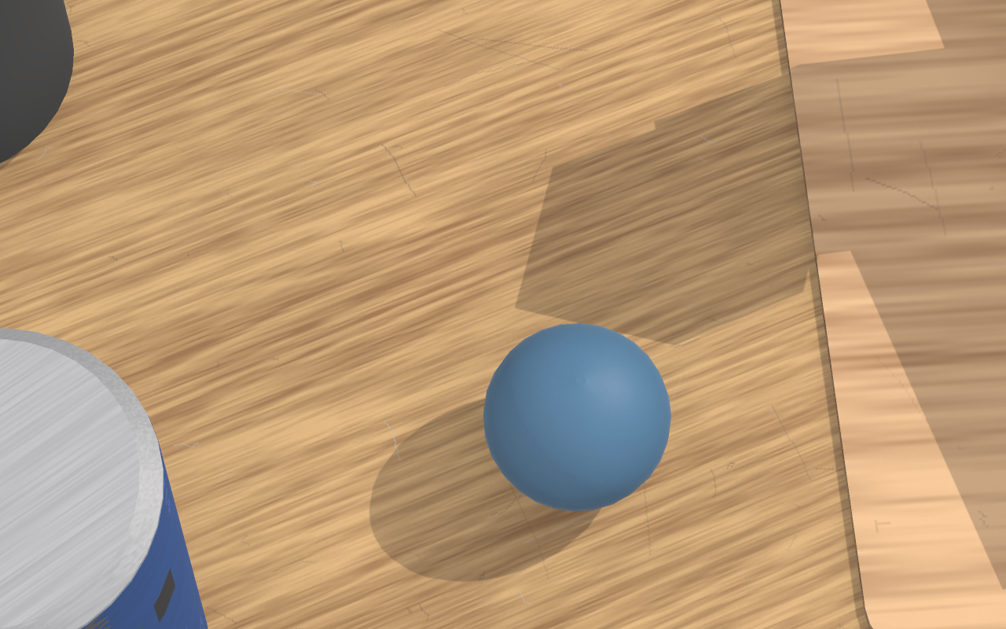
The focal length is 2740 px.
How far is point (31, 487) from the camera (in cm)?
50.8
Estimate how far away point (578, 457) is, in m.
0.60
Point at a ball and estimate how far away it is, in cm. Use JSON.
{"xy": [577, 417], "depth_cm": 60.3}
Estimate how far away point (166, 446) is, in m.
0.64
